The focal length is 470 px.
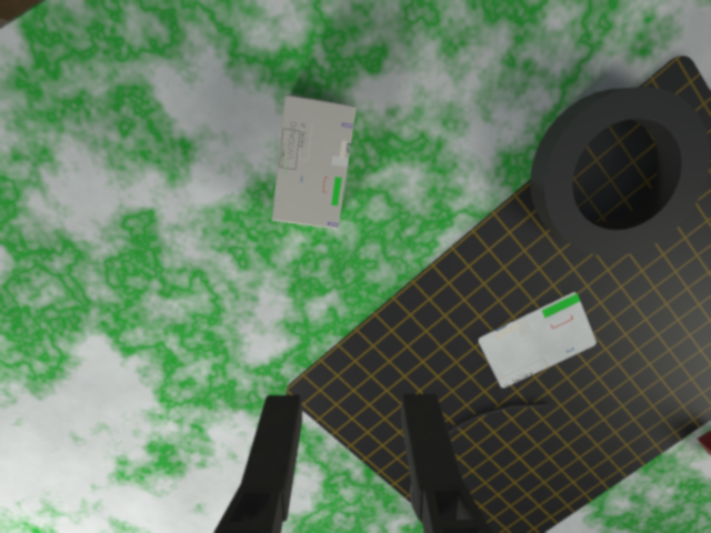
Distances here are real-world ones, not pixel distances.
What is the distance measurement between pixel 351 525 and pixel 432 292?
24.4 cm

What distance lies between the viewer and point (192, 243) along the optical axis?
0.347 metres

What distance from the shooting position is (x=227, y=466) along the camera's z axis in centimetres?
41.4

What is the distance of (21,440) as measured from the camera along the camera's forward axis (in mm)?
393

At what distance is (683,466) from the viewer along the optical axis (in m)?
0.444

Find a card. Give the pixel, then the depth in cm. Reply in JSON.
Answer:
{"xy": [538, 340], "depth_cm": 38.8}

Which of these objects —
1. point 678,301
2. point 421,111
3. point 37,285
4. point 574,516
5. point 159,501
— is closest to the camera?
point 421,111

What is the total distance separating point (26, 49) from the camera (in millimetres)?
300

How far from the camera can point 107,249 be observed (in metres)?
0.345

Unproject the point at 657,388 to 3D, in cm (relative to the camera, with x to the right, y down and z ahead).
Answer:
(26.2, 10.6, 41.1)

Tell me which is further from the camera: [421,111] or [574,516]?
[574,516]

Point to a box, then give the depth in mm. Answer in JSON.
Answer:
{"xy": [312, 161], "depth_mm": 302}

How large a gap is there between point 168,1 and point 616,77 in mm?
300

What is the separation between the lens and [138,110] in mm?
315

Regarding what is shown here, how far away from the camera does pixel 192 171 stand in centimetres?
33.0

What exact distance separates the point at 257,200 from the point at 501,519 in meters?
0.373

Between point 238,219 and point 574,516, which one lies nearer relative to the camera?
point 238,219

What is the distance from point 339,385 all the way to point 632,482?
299mm

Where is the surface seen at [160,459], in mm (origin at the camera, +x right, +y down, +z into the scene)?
(-168, 166, 407)
